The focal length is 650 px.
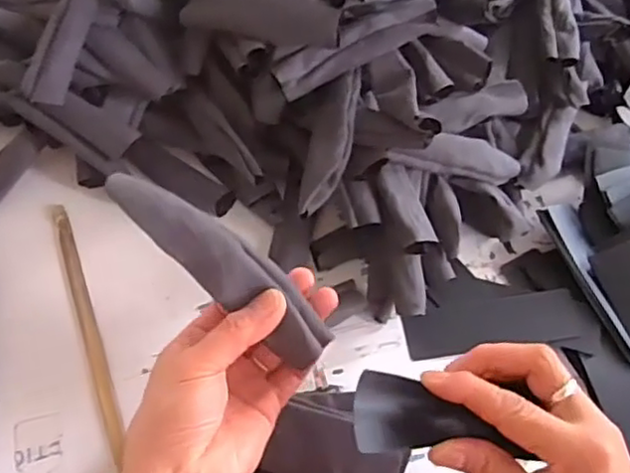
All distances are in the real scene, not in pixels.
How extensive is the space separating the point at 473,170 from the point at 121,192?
344 millimetres

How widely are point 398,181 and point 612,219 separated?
0.678 ft

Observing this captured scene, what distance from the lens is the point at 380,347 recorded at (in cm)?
56.7

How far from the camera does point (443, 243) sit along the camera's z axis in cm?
56.7

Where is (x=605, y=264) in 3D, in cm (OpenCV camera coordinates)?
(26.1, 2.5, 58.0)

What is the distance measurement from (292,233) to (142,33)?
8.99 inches

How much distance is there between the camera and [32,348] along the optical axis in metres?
0.553

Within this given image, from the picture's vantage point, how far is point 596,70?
67.7 cm

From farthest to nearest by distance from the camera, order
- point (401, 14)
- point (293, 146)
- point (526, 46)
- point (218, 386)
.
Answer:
point (526, 46)
point (293, 146)
point (401, 14)
point (218, 386)

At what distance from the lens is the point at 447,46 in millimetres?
586

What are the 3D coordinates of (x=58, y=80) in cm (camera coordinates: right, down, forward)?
(-22.3, -13.5, 56.1)

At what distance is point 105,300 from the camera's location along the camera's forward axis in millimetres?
573

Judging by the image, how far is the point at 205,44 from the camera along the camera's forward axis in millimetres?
589

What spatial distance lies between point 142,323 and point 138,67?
0.226 m

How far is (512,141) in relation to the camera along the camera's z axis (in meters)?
0.643

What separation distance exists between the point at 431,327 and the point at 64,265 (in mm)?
339

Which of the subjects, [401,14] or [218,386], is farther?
[401,14]

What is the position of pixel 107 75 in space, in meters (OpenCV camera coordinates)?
(-0.186, -0.145, 0.581)

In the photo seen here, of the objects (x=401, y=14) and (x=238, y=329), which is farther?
(x=401, y=14)

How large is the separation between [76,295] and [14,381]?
8.6 centimetres

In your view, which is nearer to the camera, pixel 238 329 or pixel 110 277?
pixel 238 329

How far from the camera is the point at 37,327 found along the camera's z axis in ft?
1.842

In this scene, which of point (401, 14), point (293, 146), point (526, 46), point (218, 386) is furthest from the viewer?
point (526, 46)
